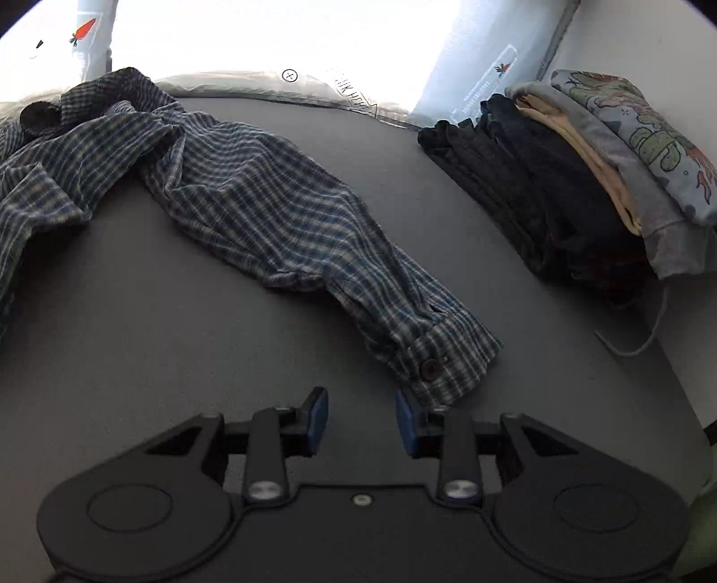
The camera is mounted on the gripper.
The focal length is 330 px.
- the point at (209, 82) depth (from camera): 44.2 centimetres
- measured depth of the point at (584, 430): 20.8 centimetres
- depth order the point at (450, 145) vs the point at (593, 147) - farther: the point at (450, 145)
- the point at (342, 390) camera depth: 17.5 centimetres
- measured depth of the point at (132, 130): 20.2 centimetres
- depth reading for the point at (454, 439): 7.6 centimetres
